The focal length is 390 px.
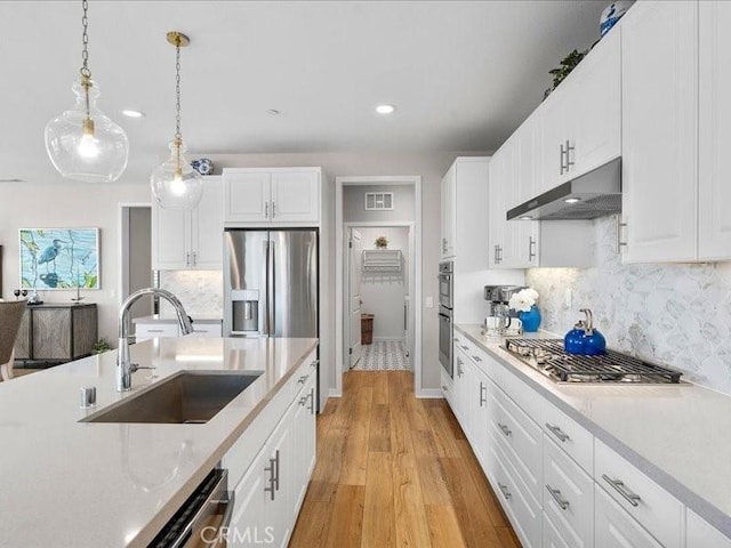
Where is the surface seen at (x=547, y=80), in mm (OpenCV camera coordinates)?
(1280, -1360, 2709)

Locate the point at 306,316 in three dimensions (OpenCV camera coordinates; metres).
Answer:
(-0.57, 0.41, 3.72)

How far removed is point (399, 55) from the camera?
2.37 meters

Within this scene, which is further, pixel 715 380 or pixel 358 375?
pixel 358 375

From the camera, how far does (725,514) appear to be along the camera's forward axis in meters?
0.72

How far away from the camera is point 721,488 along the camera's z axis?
794 mm

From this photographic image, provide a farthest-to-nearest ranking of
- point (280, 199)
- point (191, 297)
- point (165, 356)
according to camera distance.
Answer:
point (191, 297) > point (280, 199) > point (165, 356)

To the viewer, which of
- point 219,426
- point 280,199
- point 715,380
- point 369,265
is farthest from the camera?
point 369,265

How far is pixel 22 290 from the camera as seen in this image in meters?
5.78

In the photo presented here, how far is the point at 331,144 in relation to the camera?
158 inches

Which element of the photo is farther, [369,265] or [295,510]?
[369,265]

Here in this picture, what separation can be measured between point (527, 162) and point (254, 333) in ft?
9.07

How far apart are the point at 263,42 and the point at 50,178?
5.10 meters

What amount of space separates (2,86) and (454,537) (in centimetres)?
418

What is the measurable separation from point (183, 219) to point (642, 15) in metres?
4.04

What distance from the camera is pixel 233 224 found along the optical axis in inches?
151

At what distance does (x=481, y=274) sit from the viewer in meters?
3.46

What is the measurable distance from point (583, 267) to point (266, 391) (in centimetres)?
203

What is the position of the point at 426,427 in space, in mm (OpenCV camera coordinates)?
(545, 1371, 3441)

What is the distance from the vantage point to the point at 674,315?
164cm

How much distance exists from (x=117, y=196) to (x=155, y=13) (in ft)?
15.4

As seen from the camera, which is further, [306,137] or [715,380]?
[306,137]

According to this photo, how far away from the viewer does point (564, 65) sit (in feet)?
6.86
